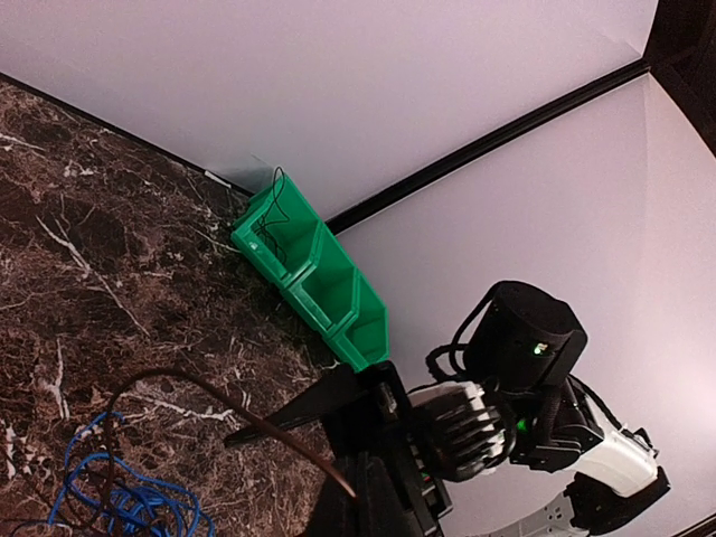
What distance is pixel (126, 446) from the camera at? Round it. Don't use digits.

twenty-eight centimetres

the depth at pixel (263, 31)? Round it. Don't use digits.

forty-two centimetres

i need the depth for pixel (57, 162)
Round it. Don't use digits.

thirty-two centimetres

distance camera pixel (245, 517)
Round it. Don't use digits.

thirty-five centimetres

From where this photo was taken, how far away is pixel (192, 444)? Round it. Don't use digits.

thirty-four centimetres

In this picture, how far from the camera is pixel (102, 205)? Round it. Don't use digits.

thirty-seven centimetres

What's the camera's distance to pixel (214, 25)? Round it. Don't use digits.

thirty-eight centimetres

